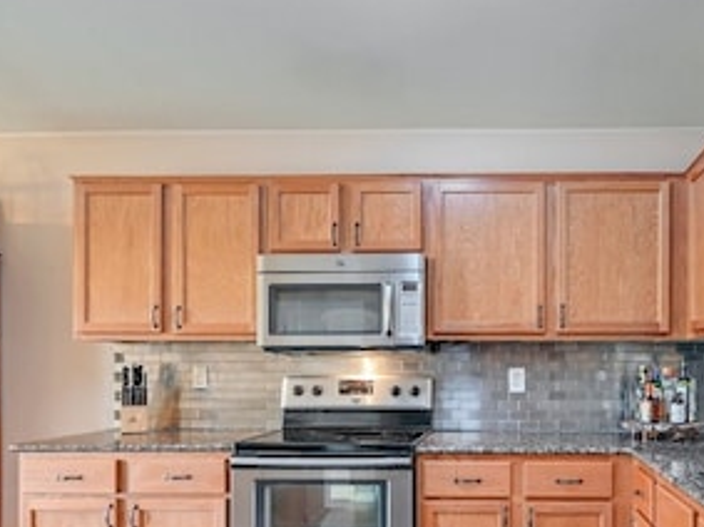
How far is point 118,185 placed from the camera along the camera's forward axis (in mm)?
3552

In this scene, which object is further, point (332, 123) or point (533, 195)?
point (332, 123)

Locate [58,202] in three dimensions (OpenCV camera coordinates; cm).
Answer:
(-148, -28, 404)

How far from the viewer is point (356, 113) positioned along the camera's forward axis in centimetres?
353

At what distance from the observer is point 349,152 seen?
3.71 m

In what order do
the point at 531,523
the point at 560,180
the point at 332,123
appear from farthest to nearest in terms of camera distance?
the point at 332,123
the point at 560,180
the point at 531,523

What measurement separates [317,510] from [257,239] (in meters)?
1.31

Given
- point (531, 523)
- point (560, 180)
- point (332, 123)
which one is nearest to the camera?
point (531, 523)

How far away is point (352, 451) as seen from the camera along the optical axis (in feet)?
9.08

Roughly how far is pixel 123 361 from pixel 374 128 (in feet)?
5.94

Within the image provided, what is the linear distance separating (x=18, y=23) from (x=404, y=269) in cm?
179

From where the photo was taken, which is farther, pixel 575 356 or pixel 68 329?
pixel 68 329

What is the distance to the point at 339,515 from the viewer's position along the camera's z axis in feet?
9.01

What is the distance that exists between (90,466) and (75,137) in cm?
183

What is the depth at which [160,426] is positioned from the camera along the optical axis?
365 cm

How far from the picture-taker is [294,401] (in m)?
3.45

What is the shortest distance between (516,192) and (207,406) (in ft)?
6.34

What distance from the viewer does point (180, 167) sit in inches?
154

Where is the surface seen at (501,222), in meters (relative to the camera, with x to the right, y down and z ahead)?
(0.71, -0.19, 3.13)

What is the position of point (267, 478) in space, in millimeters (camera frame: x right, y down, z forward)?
(-335, 901, 2818)

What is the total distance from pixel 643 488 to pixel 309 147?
95.2 inches

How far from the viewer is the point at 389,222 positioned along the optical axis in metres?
3.24
